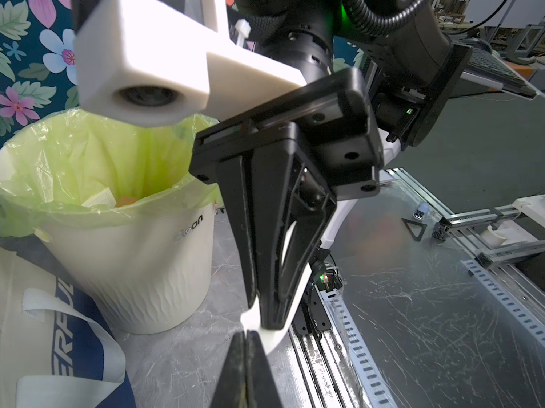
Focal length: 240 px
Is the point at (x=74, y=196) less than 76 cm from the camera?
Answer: Yep
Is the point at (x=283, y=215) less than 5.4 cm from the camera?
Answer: Nope
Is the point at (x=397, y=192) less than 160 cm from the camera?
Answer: Yep
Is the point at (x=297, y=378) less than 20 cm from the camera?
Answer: Yep
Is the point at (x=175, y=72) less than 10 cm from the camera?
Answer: Yep
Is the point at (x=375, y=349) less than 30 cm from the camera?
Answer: Nope
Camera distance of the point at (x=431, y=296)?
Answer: About 57.3 cm
